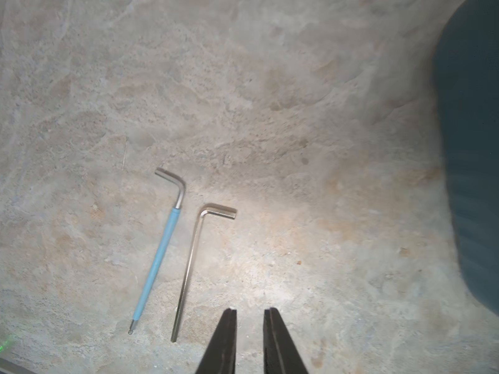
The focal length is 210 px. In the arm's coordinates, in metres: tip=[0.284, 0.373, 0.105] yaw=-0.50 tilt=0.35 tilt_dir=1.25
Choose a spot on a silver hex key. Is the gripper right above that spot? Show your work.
Silver hex key: at (191, 266)
Where the gripper would land: (259, 244)
Error right in the picture ≈ -0.059 m
Error up in the picture ≈ -0.019 m
Picture right, in the arm's axes = (cos(yaw), sin(yaw)) = (cos(-0.50), sin(-0.50)) = (0.878, -0.479)
Picture up, in the arm's axes = (-sin(yaw), cos(yaw)) = (0.479, 0.878)
Move = error right × picture right + error up × picture up = -0.059 × (0.878, -0.479) + (-0.019) × (0.479, 0.878) = (-0.061, 0.012) m
New position = tip + move = (0.284, 0.373) + (-0.061, 0.012) = (0.223, 0.385) m
Distance to move = √((-0.061)² + 0.012²) = 0.062 m
Lined up (within 0.02 m)? 0.062 ≥ 0.02, so no
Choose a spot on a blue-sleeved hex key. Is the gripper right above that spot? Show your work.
Blue-sleeved hex key: at (160, 256)
Where the gripper would land: (259, 244)
Error right in the picture ≈ -0.087 m
Error up in the picture ≈ -0.010 m
Picture right, in the arm's axes = (cos(yaw), sin(yaw)) = (cos(-0.50), sin(-0.50)) = (0.878, -0.479)
Picture up, in the arm's axes = (-sin(yaw), cos(yaw)) = (0.479, 0.878)
Move = error right × picture right + error up × picture up = -0.087 × (0.878, -0.479) + (-0.010) × (0.479, 0.878) = (-0.081, 0.033) m
New position = tip + move = (0.284, 0.373) + (-0.081, 0.033) = (0.203, 0.406) m
Distance to move = √((-0.081)² + 0.033²) = 0.087 m
Lined up (within 0.02 m)? 0.087 ≥ 0.02, so no
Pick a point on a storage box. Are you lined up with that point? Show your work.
Storage box: at (491, 162)
Where the gripper would land: (259, 244)
Error right in the picture ≈ 0.134 m
Error up in the picture ≈ 0.066 m
Picture right, in the arm's axes = (cos(yaw), sin(yaw)) = (cos(-0.50), sin(-0.50)) = (0.878, -0.479)
Picture up, in the arm's axes = (-sin(yaw), cos(yaw)) = (0.479, 0.878)
Move = error right × picture right + error up × picture up = 0.134 × (0.878, -0.479) + 0.066 × (0.479, 0.878) = (0.149, -0.006) m
New position = tip + move = (0.284, 0.373) + (0.149, -0.006) = (0.433, 0.367) m
Distance to move = √(0.149² + (-0.006)²) = 0.149 m
Lined up (within 0.02 m)? 0.149 ≥ 0.02, so no
